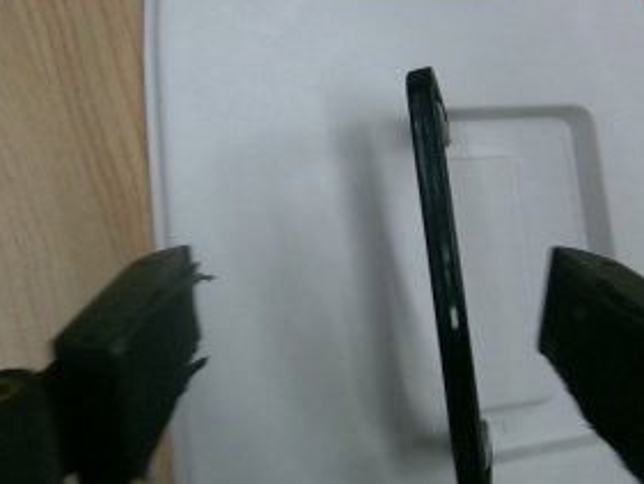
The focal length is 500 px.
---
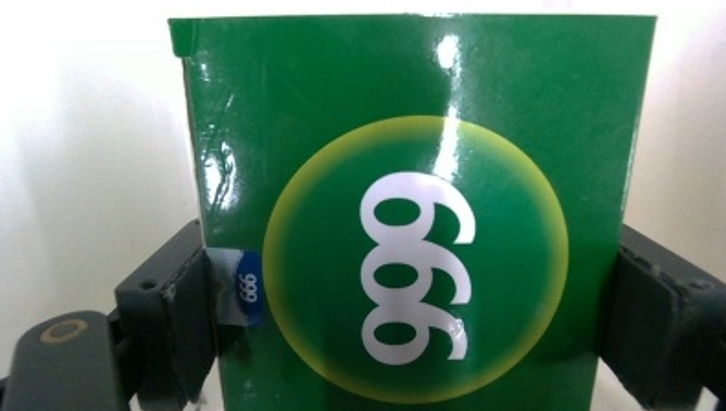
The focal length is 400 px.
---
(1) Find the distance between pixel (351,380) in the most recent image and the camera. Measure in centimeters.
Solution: That's 8.0 centimeters.
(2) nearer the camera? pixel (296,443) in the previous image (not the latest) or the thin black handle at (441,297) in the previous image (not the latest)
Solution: The thin black handle at (441,297) in the previous image (not the latest) is nearer the lens.
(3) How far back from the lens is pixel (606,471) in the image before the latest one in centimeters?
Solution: That's 15.5 centimeters.
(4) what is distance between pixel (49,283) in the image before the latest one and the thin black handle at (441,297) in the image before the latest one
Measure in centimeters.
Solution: Just about 12.6 centimeters.
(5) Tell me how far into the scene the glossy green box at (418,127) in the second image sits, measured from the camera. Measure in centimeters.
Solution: Depth: 6.9 centimeters.
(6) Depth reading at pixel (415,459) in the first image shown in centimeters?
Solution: Roughly 14.6 centimeters from the viewpoint.
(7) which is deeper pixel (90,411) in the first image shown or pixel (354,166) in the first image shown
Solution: It would be pixel (354,166) in the first image shown.
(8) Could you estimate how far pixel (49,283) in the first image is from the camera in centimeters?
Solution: I'd say 16.2 centimeters.
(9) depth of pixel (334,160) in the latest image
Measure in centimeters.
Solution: Estimated at 7.0 centimeters.
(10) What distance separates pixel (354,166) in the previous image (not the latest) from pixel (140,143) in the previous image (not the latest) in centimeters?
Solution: Around 7.5 centimeters.
